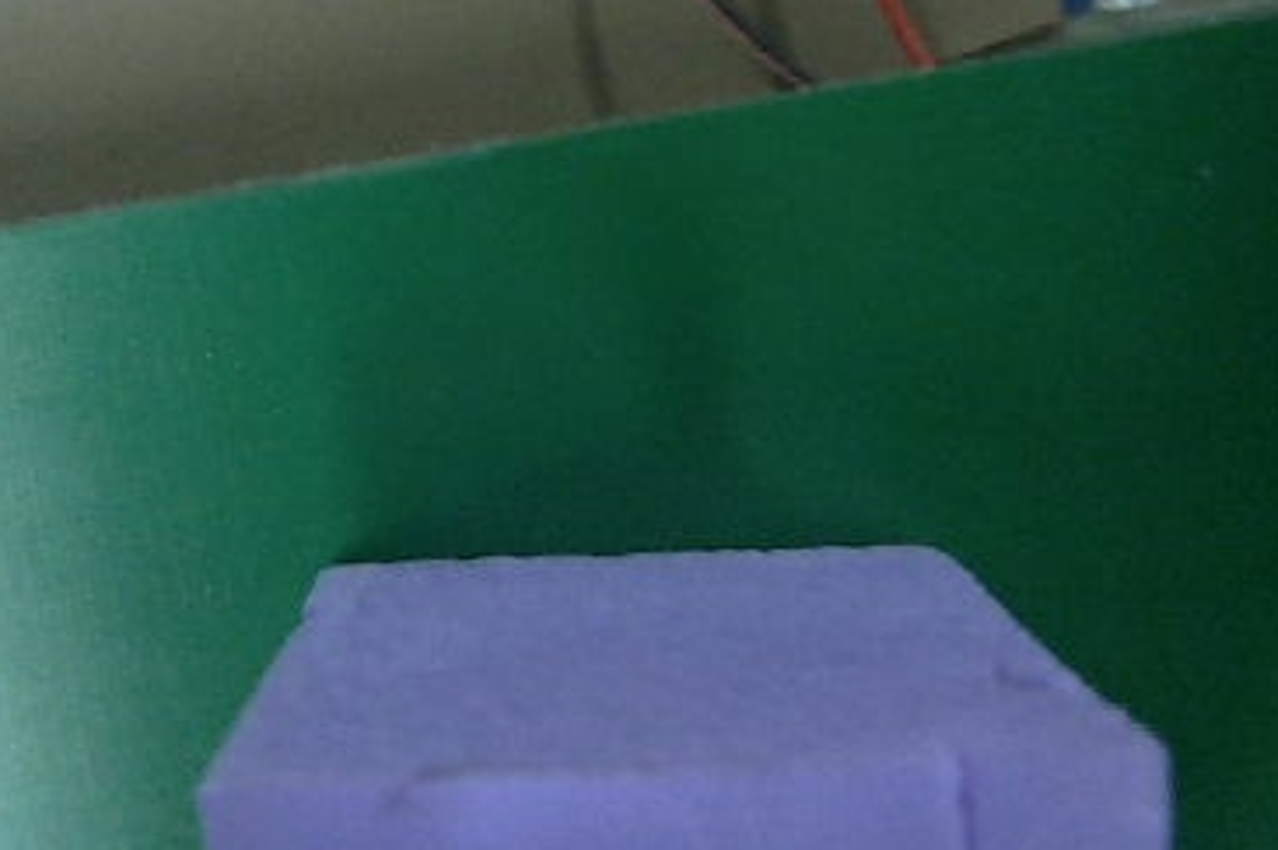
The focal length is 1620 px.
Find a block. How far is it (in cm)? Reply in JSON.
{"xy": [688, 837], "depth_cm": 11.1}
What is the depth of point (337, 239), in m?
0.164
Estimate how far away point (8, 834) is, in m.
0.167
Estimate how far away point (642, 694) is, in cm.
12.5
